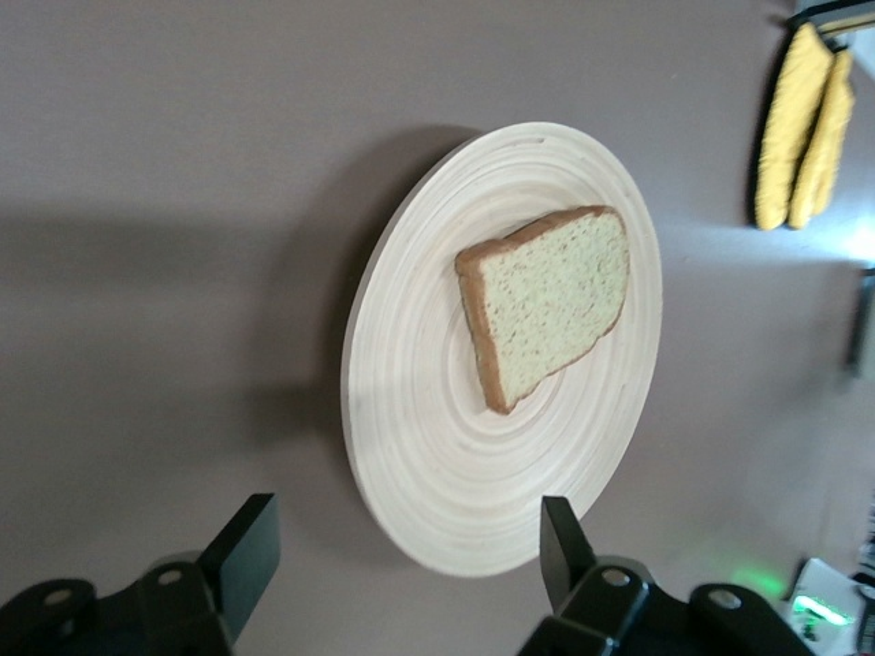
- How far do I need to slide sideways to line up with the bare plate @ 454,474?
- Best guess: 19mm to the right.
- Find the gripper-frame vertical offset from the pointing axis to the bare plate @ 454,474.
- Shift 49mm down.
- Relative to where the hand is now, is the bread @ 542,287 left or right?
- For the bread @ 542,287, it's right.
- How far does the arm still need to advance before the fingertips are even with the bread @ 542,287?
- 200mm from the fingertips.
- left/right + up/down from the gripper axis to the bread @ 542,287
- Go 77mm to the right and 76mm up.
